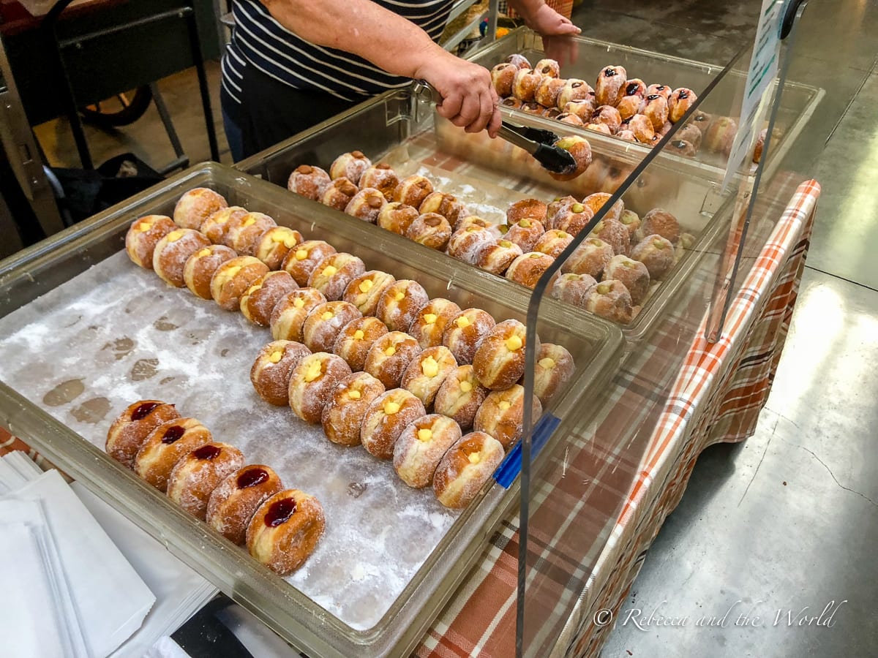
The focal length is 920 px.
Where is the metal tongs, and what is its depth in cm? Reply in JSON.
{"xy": [521, 137], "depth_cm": 129.9}
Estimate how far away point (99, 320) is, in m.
1.167
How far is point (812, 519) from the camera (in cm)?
162.6
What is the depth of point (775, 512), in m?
1.631
